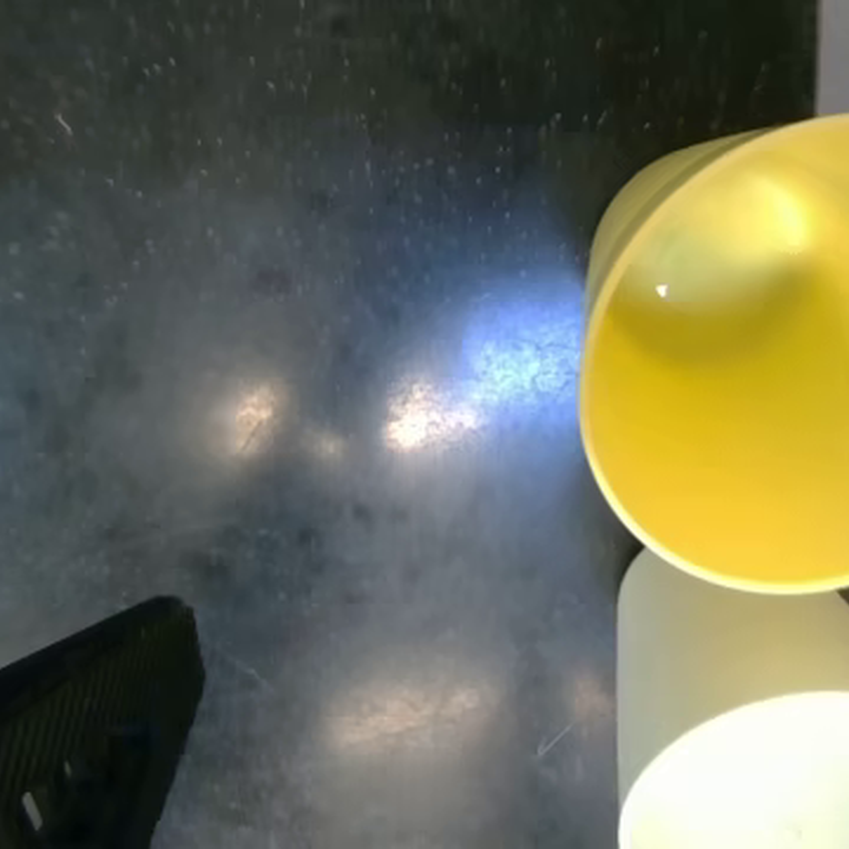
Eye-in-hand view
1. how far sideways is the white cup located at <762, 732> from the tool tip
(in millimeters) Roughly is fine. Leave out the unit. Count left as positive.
-43
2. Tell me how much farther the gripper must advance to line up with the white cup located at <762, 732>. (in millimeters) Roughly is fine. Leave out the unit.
35
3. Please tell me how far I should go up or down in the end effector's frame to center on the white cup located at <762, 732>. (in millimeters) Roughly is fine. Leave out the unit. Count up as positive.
-41
